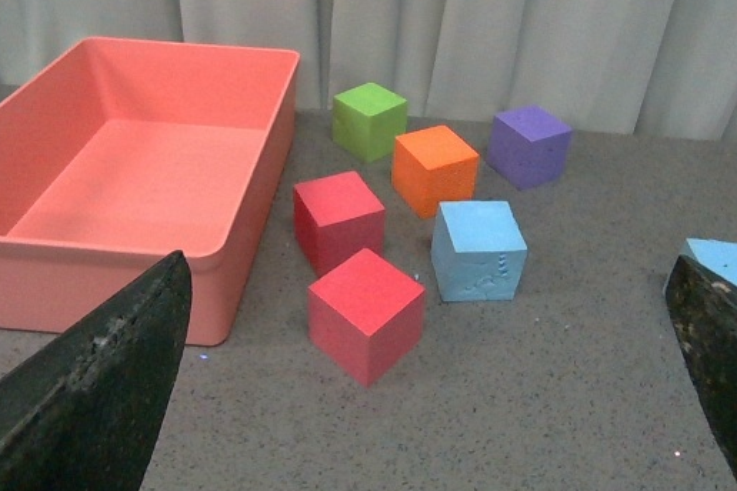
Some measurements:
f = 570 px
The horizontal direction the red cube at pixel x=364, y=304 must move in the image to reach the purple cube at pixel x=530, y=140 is right.
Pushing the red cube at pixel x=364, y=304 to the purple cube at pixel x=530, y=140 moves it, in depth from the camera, farther
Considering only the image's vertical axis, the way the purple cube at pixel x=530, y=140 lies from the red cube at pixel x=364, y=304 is up.
